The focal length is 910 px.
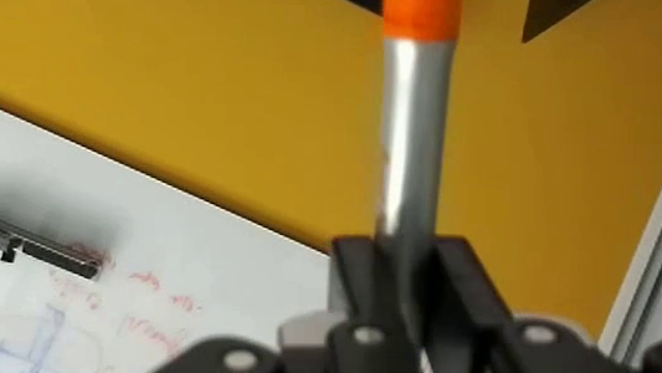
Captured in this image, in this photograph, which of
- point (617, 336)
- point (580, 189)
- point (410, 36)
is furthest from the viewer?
point (580, 189)

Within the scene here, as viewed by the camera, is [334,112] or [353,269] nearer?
[353,269]

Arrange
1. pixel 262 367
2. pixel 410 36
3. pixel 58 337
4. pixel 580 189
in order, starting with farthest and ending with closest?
pixel 58 337, pixel 580 189, pixel 410 36, pixel 262 367

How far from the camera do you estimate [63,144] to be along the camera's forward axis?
5.710ft

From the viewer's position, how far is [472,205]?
5.016 ft

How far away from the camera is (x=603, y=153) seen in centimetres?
152.0

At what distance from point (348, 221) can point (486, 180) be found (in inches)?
9.70

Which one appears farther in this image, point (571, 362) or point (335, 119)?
point (335, 119)

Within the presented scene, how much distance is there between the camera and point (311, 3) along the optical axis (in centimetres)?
173.4

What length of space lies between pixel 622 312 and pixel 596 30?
0.59 metres

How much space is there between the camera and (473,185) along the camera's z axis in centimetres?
153.5

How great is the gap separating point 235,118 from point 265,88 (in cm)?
7.9

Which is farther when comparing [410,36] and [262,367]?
[410,36]

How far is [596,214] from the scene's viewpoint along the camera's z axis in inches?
59.00

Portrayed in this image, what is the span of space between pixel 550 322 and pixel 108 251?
1.59 metres

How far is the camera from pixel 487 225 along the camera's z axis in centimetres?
151.8

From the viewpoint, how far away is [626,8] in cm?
156.9

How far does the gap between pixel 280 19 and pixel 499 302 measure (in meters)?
1.63

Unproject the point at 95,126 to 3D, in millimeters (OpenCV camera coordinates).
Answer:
(-467, -120, 1767)

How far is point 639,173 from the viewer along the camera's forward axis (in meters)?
1.51

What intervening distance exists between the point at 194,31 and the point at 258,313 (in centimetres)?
57.6

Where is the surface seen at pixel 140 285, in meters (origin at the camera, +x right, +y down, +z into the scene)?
(-0.346, 0.180, 1.631)

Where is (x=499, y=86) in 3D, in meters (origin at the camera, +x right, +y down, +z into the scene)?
(0.277, -0.167, 1.561)
